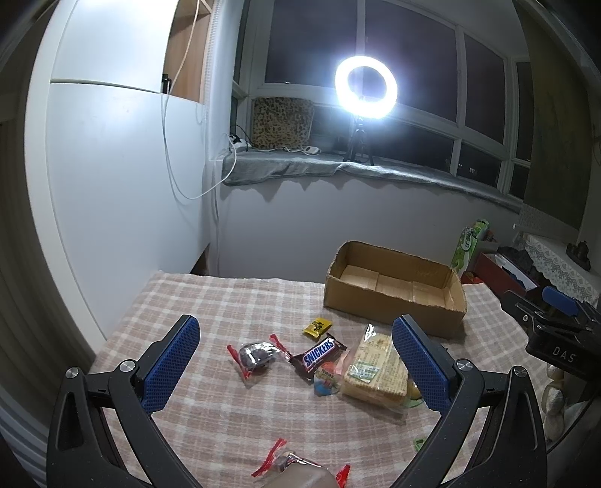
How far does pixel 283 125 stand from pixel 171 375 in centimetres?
144.6

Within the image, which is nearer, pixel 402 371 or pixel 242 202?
pixel 402 371

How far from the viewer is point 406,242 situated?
2.911ft

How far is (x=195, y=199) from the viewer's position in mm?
673

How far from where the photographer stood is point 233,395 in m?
0.232

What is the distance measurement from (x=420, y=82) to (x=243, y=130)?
52.32 inches

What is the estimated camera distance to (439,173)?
1268 mm

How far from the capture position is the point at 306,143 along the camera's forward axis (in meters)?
1.315

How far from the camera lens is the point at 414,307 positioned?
12.69 inches

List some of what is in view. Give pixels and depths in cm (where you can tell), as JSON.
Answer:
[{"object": "checked tablecloth", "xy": [210, 300], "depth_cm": 38.6}, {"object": "small yellow sachet", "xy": [316, 326], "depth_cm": 34.3}, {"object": "red-ended clear candy wrapper", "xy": [257, 354]}]

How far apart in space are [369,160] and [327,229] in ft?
1.069

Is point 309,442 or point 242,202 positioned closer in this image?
point 309,442

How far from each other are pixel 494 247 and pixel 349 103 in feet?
3.019

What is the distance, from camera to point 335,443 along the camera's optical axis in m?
0.184

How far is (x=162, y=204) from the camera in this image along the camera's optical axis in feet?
1.540

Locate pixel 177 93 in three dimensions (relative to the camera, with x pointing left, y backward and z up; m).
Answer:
(0.409, -0.581, 0.535)

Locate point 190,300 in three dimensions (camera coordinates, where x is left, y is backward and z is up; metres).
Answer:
(0.191, -0.380, -0.091)
